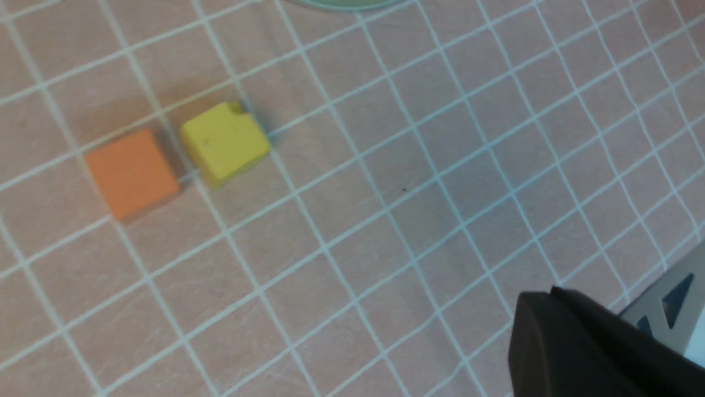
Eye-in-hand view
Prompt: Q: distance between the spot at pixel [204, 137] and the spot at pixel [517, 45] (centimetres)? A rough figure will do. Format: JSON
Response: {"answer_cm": 26}

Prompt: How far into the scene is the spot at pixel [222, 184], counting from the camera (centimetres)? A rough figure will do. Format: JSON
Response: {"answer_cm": 29}

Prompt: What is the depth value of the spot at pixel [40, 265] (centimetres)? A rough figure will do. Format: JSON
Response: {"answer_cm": 26}

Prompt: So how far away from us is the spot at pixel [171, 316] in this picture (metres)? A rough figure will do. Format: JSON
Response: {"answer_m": 0.28}

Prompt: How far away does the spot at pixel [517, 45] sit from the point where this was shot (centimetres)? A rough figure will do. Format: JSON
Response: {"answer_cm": 40}

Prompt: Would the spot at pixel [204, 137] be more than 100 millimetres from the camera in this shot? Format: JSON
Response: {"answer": true}

